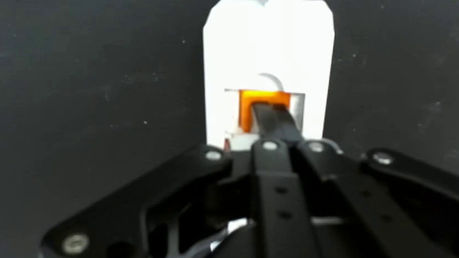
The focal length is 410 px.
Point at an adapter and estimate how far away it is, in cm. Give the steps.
Position in the image: (267, 42)
Edge pixels: (208, 15), (331, 11)
Span in pixels = sqrt((331 - 208)**2 + (15 - 11)**2) = 123 px
Physical span ~ 4.9 cm
Distance = focal length * physical span / span in pixels = 410 * 4.9 / 123 = 16.3 cm
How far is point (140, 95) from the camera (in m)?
0.227
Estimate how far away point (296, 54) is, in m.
0.157
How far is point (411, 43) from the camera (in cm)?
18.5
